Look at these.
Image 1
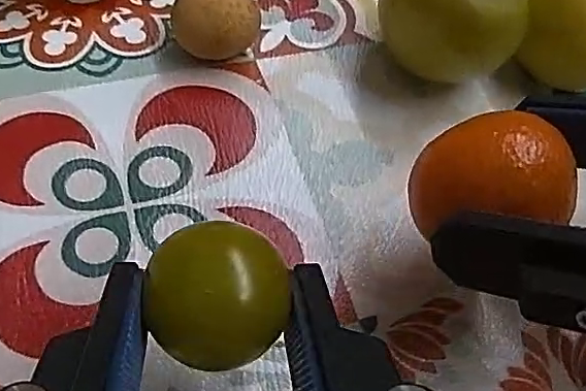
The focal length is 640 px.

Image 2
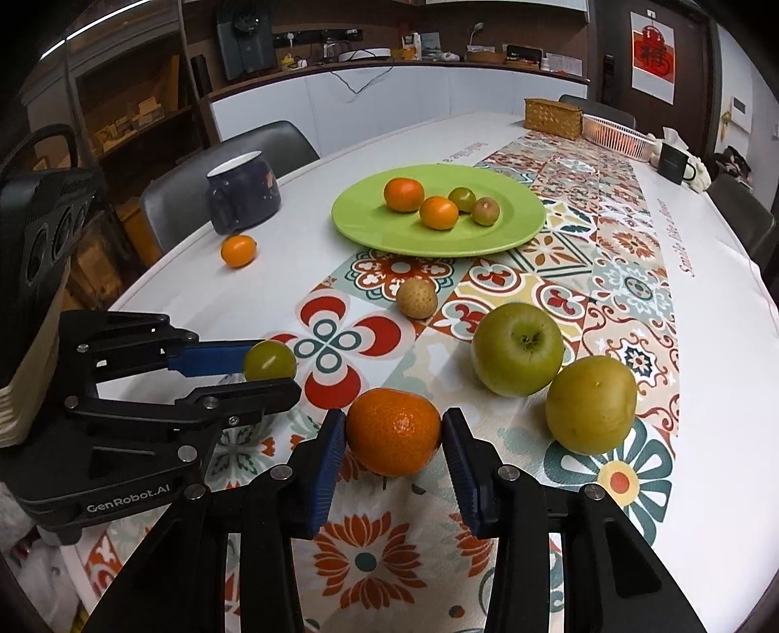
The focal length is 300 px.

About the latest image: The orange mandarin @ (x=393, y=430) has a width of 4 cm.
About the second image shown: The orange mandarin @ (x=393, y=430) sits 10 cm from the camera.
